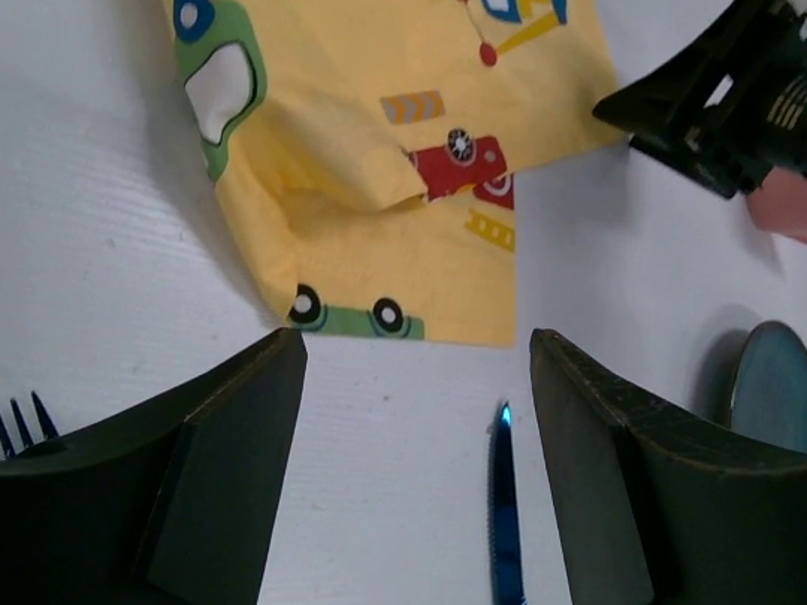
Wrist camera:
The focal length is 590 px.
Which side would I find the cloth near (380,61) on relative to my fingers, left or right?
left
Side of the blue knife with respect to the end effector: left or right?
right
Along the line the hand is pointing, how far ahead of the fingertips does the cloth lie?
approx. 186 millimeters
